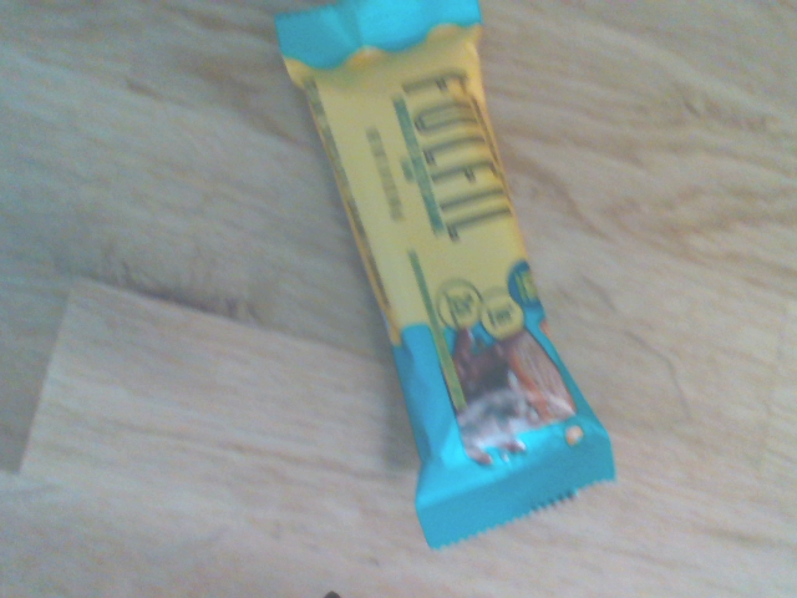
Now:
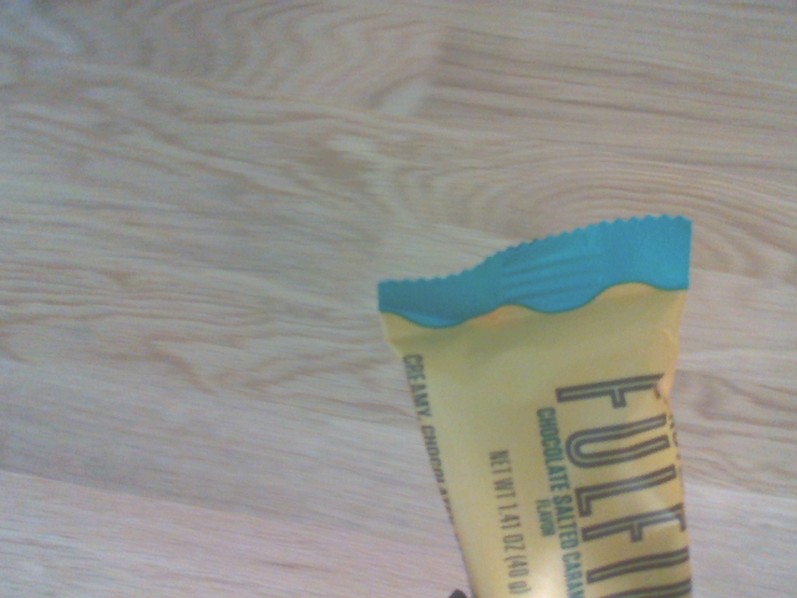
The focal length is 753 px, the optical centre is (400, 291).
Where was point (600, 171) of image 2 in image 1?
out of view
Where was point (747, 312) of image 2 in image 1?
out of view
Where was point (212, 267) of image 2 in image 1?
[617, 21]
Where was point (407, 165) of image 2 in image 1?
out of view
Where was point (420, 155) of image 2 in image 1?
out of view
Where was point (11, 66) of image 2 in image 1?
out of view
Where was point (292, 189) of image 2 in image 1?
out of view
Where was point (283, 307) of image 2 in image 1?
[713, 102]
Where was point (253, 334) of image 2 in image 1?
[660, 140]
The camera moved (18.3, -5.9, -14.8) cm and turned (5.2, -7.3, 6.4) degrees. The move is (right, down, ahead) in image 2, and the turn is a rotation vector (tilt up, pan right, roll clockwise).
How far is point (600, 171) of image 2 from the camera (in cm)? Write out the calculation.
Same point in image 1: out of view, so can't triangulate
Depth by eye ~ 35.0 cm
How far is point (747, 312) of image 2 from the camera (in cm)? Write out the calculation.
Same point in image 1: out of view, so can't triangulate
Depth by eye ~ 34.1 cm
